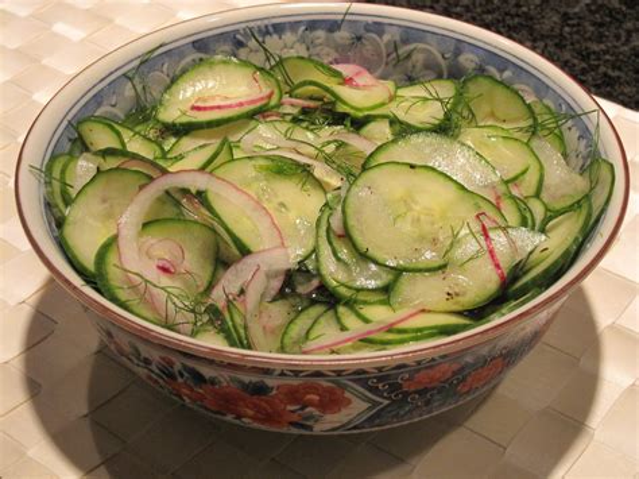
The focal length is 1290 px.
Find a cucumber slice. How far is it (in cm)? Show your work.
Position in the image: (409, 215)
Opposite edges: (344, 216), (499, 212)
Apparent size = √((499 - 344)² + (216 - 212)²) = 155 px
Real size ≈ 4.7 cm
Distance from the camera = focal length × real size / apparent size = 1290 × 4.7 / 155 = 39.1 cm
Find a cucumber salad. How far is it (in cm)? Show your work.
Position in the image: (324, 207)
Opposite edges: (53, 207), (607, 199)
Apparent size = √((607 - 53)² + (207 - 199)²) = 554 px
Real size ≈ 17.0 cm
Distance from the camera = focal length × real size / apparent size = 1290 × 17.0 / 554 = 39.6 cm
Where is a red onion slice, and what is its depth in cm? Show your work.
Position in the image: (138, 219)
Opposite edges: (122, 265), (250, 194)
Apparent size = √((250 - 122)² + (265 - 194)²) = 146 px
Real size ≈ 4.4 cm
Distance from the camera = focal length × real size / apparent size = 1290 × 4.4 / 146 = 38.9 cm
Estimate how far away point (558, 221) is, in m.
0.408
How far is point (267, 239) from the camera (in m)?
0.389
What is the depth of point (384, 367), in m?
0.351
